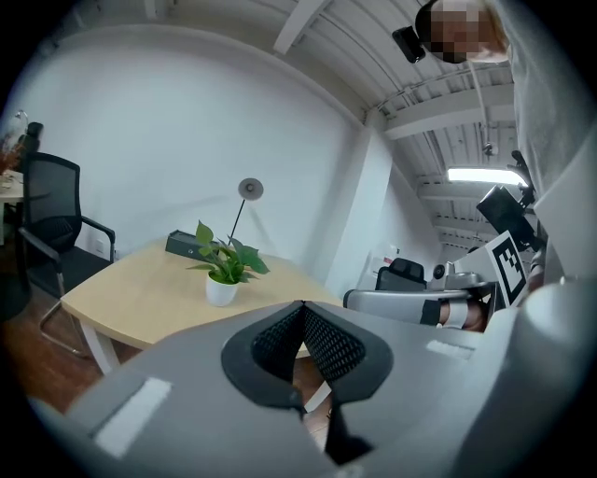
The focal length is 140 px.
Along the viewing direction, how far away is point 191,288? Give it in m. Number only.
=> 0.369
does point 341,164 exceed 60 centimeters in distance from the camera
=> yes
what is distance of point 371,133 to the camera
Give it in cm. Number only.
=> 129.6
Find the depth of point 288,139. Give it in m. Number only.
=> 1.122
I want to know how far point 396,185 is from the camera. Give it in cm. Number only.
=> 203.9
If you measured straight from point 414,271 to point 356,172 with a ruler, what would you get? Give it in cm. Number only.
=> 114.1
